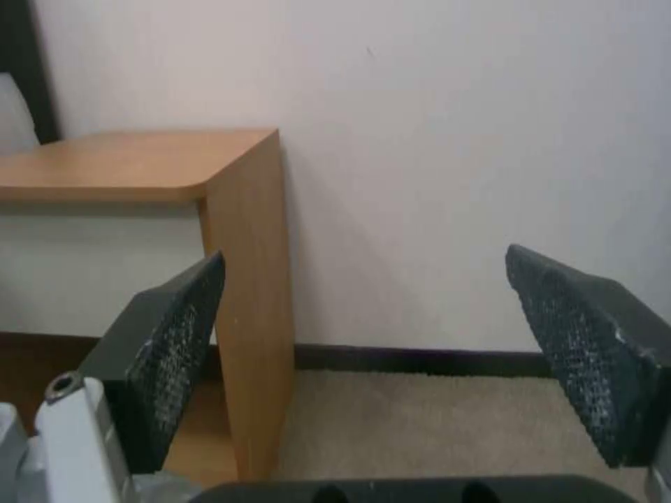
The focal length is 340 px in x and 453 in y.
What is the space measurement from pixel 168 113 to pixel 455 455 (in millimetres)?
769

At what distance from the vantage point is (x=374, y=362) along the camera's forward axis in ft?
2.713

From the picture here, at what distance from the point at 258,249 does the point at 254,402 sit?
0.619 ft

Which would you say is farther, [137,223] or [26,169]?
[26,169]

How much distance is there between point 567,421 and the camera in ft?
2.348

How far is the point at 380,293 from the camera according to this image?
0.776m

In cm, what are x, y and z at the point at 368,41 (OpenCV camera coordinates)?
(6.0, -28.9, 62.1)

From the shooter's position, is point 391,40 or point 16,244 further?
point 391,40

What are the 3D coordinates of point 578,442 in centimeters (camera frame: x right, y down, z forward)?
(48.8, 29.0, 67.6)

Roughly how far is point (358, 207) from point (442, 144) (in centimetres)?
19.0

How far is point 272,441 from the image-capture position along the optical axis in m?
0.649

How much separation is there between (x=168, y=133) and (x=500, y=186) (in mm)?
670

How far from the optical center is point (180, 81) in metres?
0.665

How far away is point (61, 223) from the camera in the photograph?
414 mm

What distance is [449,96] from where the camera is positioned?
0.639 meters

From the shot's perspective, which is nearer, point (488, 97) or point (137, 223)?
point (137, 223)

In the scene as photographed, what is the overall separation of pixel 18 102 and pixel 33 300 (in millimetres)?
376

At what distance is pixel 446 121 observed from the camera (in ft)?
2.144

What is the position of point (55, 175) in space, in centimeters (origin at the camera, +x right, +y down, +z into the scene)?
(-36.3, -7.3, 43.6)

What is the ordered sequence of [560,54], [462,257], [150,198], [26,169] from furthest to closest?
[462,257], [560,54], [26,169], [150,198]

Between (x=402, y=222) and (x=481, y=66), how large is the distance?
264mm

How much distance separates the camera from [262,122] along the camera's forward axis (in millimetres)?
678

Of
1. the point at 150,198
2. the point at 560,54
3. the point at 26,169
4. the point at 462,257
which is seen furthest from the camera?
the point at 462,257
